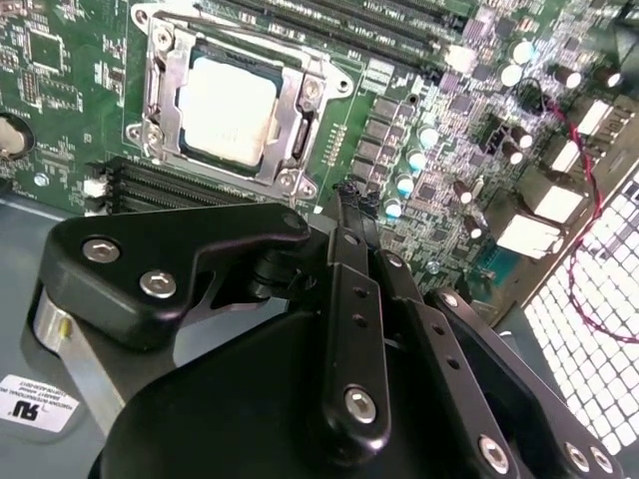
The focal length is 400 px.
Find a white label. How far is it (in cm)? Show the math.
Pixel: (30, 403)
Opposite edges: (30, 425), (41, 384)
Size in the image = √((41 − 30)² + (425 − 384)²) = 42 px
Physical size ≈ 1.5 cm
Depth = focal length × physical size / size in the image = 400 × 1.5 / 42 = 14.3 cm
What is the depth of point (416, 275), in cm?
23.2
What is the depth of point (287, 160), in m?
0.199
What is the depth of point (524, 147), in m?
0.174
